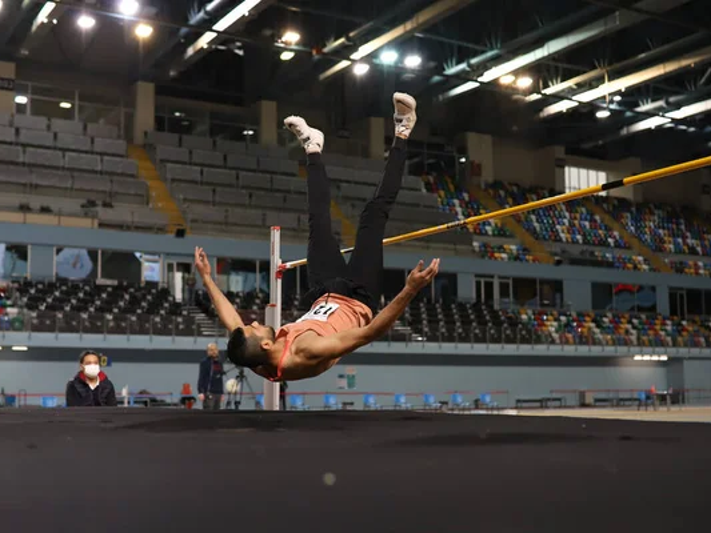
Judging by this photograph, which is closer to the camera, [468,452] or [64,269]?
[468,452]

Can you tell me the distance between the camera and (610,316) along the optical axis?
29855 millimetres

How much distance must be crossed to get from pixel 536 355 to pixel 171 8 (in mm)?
14523

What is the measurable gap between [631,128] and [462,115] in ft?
22.0

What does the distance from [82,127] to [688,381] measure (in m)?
21.7

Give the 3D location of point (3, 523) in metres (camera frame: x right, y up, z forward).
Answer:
(-0.68, -0.50, 1.67)

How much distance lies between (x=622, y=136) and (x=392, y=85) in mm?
10681

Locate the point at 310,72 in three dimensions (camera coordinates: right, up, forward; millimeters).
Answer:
(-1478, 6323, 28158)

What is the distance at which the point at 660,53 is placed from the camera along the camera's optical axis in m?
25.8

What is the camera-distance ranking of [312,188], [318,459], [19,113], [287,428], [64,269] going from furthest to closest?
[19,113], [64,269], [312,188], [287,428], [318,459]

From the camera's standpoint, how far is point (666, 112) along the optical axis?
1217 inches

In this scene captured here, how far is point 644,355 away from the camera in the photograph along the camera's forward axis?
2667 cm

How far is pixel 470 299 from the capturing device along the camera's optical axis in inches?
1069

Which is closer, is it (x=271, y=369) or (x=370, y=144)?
(x=271, y=369)

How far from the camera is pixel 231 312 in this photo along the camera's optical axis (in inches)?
173

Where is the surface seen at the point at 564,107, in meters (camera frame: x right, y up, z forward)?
(7.41, 5.64, 30.67)

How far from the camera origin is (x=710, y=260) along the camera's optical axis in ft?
119

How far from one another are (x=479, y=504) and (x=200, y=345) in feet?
61.8

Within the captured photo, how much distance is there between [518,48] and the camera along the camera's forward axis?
25.4 m

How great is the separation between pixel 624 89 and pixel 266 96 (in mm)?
12047

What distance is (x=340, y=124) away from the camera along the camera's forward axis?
99.0 ft

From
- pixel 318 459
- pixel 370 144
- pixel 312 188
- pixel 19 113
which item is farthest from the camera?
pixel 370 144

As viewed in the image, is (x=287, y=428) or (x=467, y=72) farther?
(x=467, y=72)
